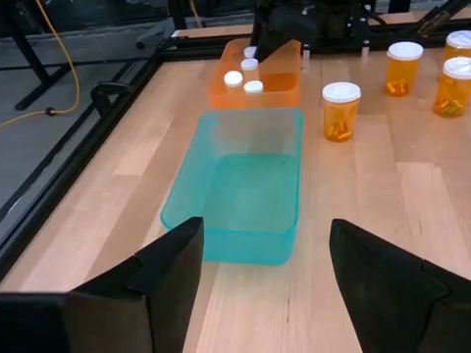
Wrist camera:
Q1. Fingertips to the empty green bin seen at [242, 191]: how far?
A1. ~28 cm

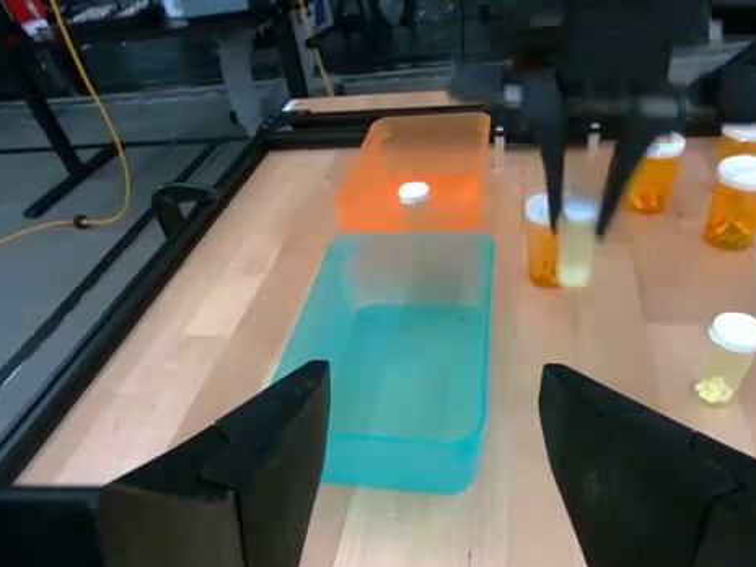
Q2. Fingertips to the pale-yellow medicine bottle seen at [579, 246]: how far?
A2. ~28 cm

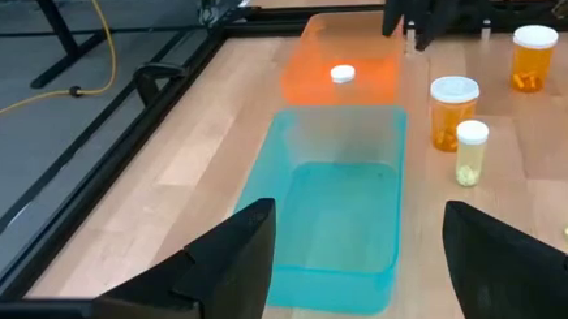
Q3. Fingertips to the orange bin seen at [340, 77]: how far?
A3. ~36 cm

